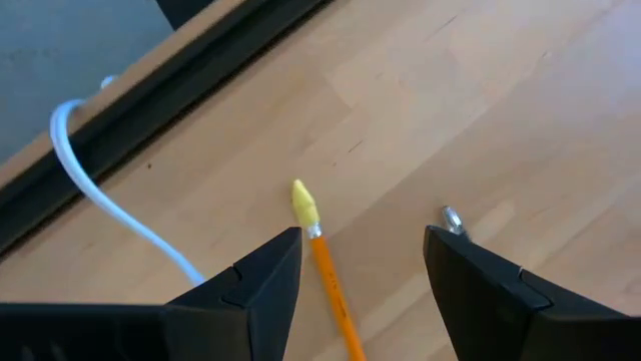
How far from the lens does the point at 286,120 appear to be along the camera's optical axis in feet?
0.577

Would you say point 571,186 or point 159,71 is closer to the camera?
point 159,71

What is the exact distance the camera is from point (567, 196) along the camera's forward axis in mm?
193

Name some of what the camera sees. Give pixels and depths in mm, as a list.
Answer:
- pencil (326, 270): 180 mm

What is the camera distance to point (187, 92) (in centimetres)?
16.1

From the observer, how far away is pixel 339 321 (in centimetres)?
18.3

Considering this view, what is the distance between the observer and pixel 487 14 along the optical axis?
183 millimetres

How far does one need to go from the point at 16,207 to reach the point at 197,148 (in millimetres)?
91

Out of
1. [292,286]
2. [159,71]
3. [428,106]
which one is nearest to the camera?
[292,286]

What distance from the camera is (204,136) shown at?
0.565 ft

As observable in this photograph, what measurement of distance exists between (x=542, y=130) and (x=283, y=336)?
18.8cm

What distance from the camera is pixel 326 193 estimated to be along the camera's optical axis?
0.180m

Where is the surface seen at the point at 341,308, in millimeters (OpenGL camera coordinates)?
(10, -70, -182)

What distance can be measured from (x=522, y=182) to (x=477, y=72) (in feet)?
0.227

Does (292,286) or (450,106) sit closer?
(292,286)

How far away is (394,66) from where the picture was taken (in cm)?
18.0

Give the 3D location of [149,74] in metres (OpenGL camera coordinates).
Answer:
(-0.086, 0.054, -0.160)

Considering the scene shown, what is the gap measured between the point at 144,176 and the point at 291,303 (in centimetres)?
12.2
